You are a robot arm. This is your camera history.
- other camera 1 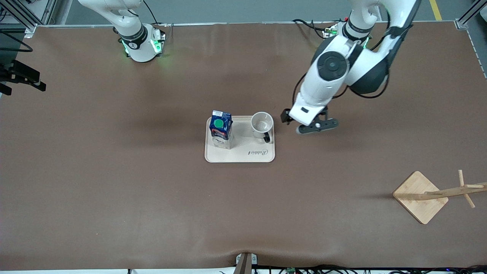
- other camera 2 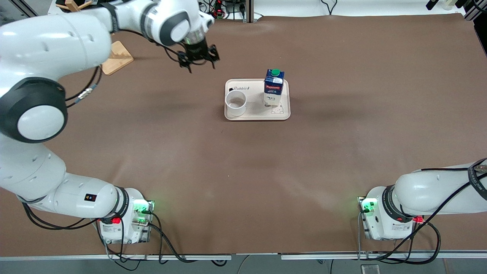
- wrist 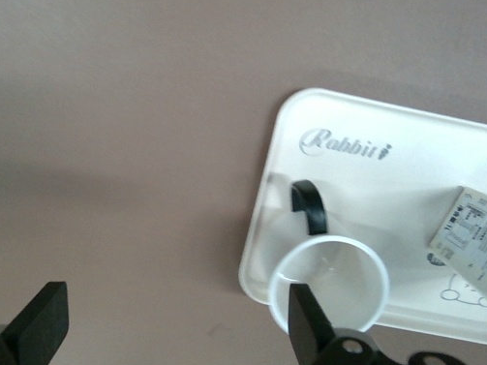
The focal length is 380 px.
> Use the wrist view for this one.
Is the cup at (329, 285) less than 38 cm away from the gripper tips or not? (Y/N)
Y.
